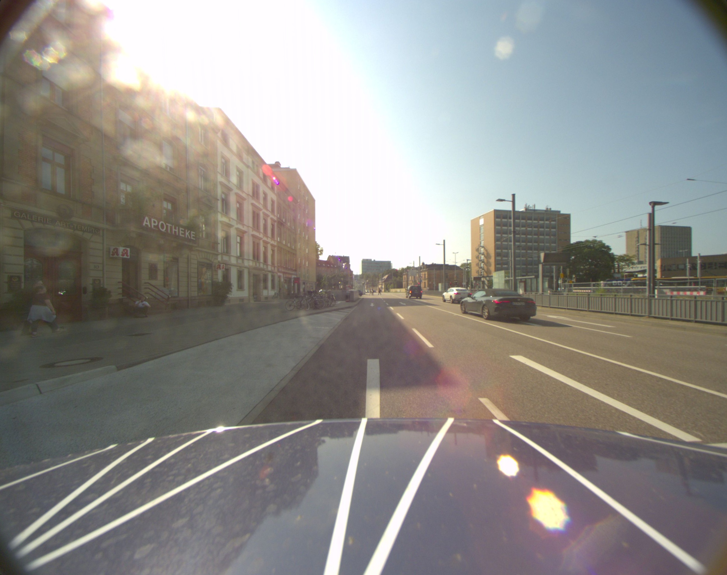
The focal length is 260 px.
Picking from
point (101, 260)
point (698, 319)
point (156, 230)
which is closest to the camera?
point (698, 319)

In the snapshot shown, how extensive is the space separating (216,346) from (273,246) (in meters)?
29.3

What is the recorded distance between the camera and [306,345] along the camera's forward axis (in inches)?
297

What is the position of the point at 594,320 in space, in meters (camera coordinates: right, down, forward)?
(10.82, 1.43, 12.02)

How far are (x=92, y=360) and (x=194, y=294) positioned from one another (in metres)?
14.8

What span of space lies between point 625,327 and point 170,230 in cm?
2318

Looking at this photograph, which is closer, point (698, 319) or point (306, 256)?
point (698, 319)

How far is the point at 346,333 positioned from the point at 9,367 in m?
7.82

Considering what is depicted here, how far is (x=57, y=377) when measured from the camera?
454 cm

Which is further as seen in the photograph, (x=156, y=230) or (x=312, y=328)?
(x=156, y=230)

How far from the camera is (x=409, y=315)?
1496cm

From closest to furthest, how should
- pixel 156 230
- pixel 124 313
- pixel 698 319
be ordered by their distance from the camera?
pixel 698 319 < pixel 124 313 < pixel 156 230

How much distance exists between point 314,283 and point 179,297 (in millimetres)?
40980

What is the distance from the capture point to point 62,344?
755cm

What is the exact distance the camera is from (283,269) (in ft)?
126

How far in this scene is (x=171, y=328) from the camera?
10602 mm

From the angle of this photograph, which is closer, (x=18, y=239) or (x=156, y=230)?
(x=18, y=239)

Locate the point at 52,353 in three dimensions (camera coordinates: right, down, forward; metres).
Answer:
(-7.98, 1.61, 6.52)

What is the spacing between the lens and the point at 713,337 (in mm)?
7810

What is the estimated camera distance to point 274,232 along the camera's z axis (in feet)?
115

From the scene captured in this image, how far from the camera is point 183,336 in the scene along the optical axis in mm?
8593

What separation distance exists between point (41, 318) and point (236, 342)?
6351 millimetres

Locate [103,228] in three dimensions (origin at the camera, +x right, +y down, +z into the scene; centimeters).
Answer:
(-1261, -297, 1231)
